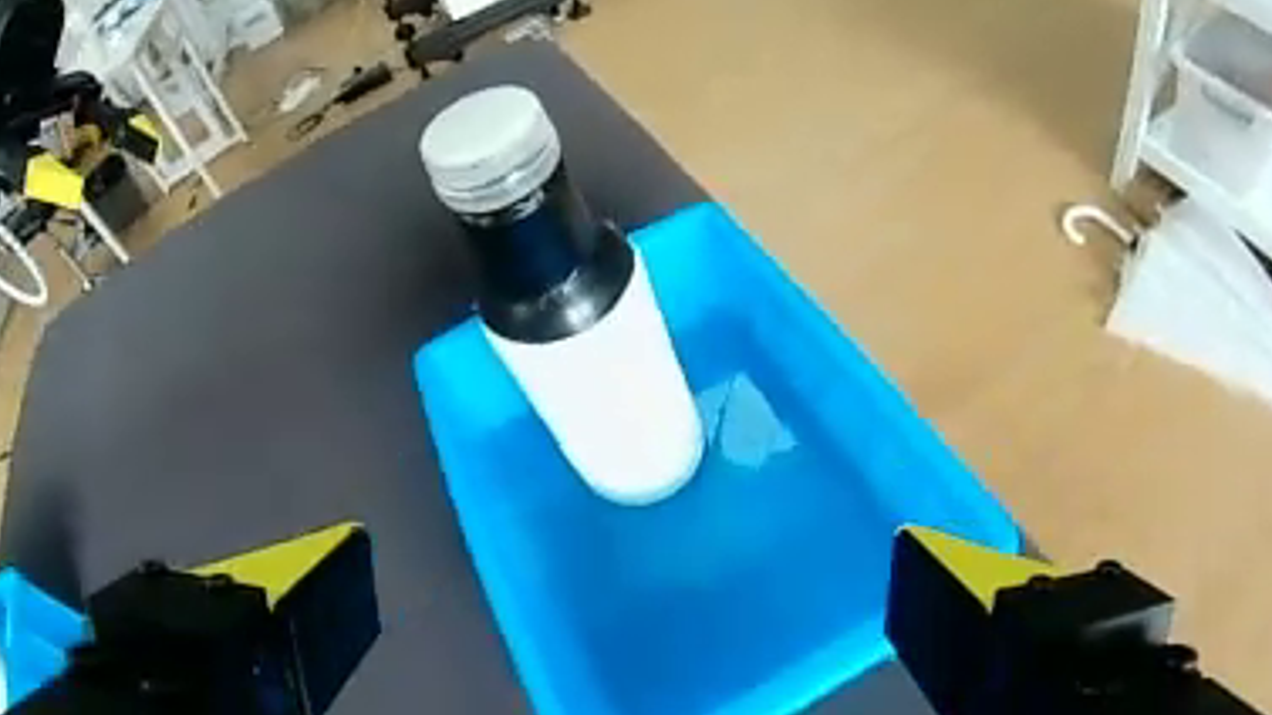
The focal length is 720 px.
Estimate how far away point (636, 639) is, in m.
0.28
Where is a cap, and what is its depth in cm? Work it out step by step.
Location: (487, 150)
Edges: (429, 179), (547, 120)
Apparent size = sqrt((547 - 429)^2 + (179 - 120)^2) = 132 px
Physical size: about 3.9 cm
Depth = focal length * physical size / apparent size = 720 * 3.9 / 132 = 21.3 cm
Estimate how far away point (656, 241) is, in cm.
35.5
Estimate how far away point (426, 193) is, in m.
0.56
